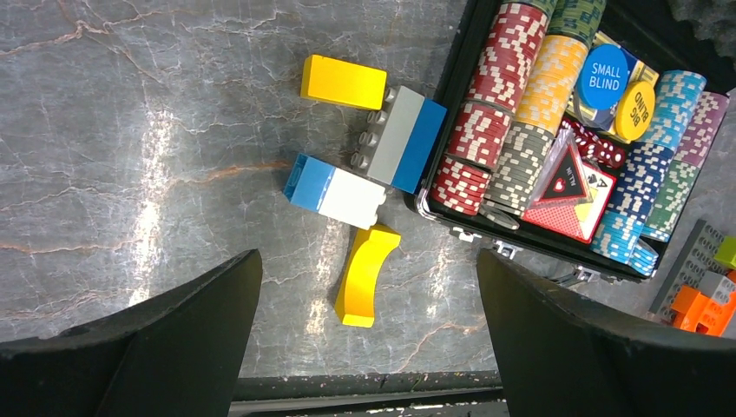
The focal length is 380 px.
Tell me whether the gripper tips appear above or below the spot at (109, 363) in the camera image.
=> Above
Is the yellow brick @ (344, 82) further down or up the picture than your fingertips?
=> Up
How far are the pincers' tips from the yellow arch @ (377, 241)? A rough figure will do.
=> Around 12 cm
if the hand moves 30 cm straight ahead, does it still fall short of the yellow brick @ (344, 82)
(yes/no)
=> No
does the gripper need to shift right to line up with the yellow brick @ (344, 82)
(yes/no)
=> No
